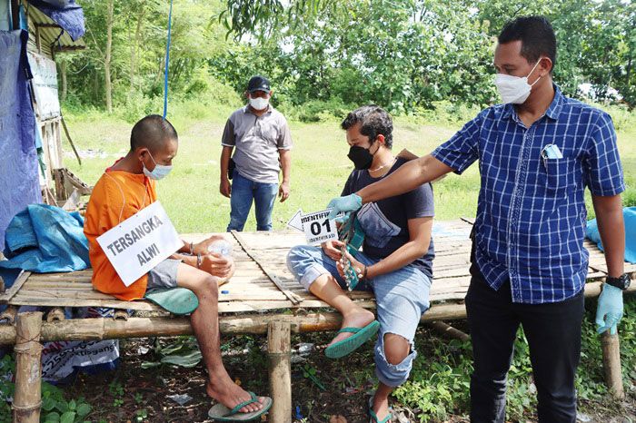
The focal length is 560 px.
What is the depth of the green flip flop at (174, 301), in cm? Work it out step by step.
Endpoints: (145, 299), (197, 299)
Real span ≈ 29.1 cm
Span in pixels = 197 - 145 = 52 px
Depth = focal length * real span / span in pixels = 560 * 29.1 / 52 = 313.4 cm
